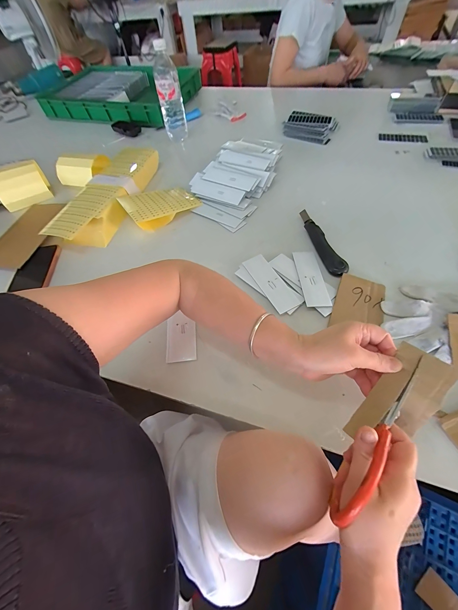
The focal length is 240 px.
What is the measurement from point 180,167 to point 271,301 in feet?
2.372

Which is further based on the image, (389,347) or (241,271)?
(241,271)

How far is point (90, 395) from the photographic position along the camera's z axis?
226 millimetres

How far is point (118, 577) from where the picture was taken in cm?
20.2

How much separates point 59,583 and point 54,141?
1245mm

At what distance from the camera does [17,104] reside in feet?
3.569

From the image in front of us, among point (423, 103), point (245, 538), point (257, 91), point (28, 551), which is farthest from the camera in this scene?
point (257, 91)

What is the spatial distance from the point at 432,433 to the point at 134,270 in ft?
1.435

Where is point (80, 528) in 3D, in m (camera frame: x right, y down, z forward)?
(-0.112, 0.170, 0.184)

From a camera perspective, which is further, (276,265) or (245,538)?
(276,265)

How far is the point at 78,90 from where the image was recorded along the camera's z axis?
3.293ft

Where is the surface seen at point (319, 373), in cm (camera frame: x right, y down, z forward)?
(10.4, 7.9, 27.8)

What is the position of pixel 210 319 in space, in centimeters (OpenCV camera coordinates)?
(-2.5, 1.9, 33.2)

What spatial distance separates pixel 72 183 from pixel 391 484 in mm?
906

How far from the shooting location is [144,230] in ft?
1.858

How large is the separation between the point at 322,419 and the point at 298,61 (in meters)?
1.341

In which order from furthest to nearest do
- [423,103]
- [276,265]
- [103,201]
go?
[423,103], [103,201], [276,265]

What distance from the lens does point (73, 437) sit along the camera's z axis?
0.204 m

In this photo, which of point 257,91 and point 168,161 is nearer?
point 168,161

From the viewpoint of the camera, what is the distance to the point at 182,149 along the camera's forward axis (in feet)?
2.700

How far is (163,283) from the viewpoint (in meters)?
0.315

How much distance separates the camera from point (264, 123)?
39.49 inches

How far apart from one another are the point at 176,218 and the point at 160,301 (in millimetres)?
355
